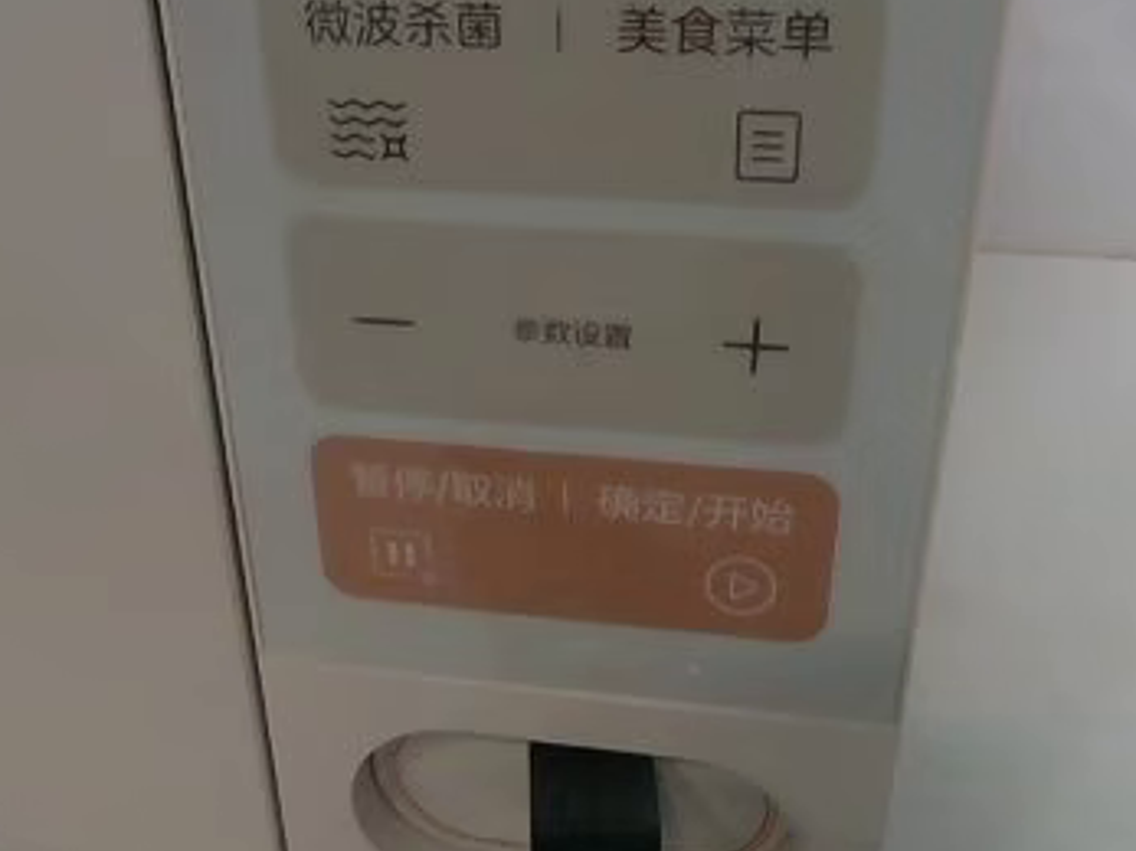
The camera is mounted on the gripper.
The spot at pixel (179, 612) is 7 cm above the table.
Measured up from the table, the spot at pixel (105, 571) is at 8 cm.
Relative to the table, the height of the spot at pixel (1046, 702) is 0 cm.
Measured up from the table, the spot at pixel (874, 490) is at 10 cm.
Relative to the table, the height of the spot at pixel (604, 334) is 12 cm.
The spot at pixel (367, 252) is 12 cm above the table.
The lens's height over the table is 18 cm.
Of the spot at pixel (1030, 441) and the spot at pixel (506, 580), the spot at pixel (1030, 441) is lower.
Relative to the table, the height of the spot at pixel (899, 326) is 12 cm.
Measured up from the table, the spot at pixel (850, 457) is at 10 cm.
